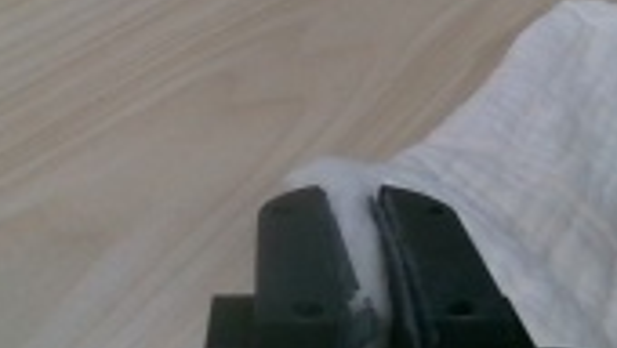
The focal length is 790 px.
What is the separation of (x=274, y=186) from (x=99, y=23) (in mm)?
77

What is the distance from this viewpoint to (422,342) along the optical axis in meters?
0.079

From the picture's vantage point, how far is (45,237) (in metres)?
0.192

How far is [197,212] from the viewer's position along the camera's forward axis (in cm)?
21.0

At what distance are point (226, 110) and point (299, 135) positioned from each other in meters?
0.023

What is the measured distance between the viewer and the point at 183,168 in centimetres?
21.8

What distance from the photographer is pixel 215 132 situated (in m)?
0.230

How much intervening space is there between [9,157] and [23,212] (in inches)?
0.71

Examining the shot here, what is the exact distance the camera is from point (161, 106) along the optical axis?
0.230m

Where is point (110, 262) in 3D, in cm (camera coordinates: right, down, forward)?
(-4.9, 2.2, 19.3)

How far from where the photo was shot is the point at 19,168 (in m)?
0.202

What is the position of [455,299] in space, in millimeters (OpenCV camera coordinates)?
(15, 13, 80)

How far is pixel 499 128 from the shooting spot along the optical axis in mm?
256

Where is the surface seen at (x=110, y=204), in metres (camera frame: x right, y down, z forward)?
(-0.052, 0.008, 0.204)

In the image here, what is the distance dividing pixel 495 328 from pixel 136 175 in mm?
151

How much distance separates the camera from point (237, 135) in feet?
0.759
